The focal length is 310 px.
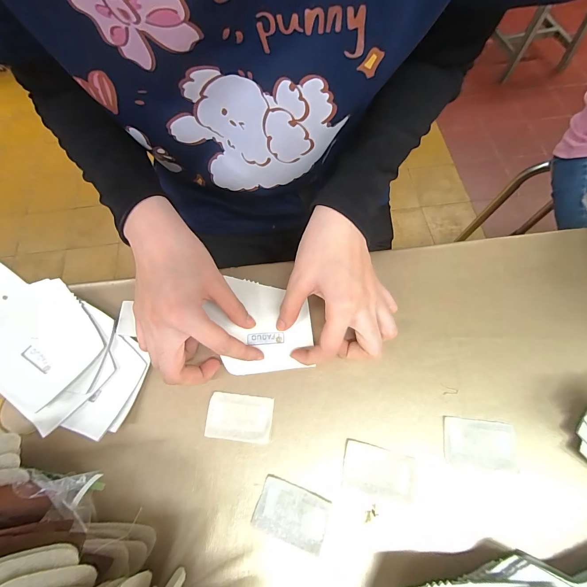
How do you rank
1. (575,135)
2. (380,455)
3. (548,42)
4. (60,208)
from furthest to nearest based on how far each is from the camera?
(548,42) → (60,208) → (575,135) → (380,455)

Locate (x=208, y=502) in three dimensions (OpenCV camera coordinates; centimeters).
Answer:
(-6.6, 16.3, 24.0)

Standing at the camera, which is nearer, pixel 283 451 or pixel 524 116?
pixel 283 451

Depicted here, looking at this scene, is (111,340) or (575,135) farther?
(575,135)

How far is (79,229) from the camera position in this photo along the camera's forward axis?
1.223 m

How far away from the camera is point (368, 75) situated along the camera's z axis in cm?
20.8

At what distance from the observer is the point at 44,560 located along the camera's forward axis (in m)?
0.164

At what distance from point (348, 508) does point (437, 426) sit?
9.6cm

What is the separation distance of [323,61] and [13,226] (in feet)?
4.960

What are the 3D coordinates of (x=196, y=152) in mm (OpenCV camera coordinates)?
(-96, -140, 305)

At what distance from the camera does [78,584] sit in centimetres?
17.0

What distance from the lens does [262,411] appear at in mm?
262

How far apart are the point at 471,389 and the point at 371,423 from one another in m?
0.092

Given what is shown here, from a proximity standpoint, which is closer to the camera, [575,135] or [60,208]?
[575,135]

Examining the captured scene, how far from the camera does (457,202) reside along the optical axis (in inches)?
44.60

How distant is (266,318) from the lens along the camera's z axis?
29.6cm

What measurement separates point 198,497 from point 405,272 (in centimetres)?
27.1

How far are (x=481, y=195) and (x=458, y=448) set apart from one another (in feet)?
4.233

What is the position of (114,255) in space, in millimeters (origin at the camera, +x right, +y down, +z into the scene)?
(-673, -143, 1160)

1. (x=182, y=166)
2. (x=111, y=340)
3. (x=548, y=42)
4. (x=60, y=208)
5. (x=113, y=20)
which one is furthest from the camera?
(x=548, y=42)

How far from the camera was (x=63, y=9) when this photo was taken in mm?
195

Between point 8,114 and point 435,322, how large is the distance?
2.095m

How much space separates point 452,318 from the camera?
0.291 meters
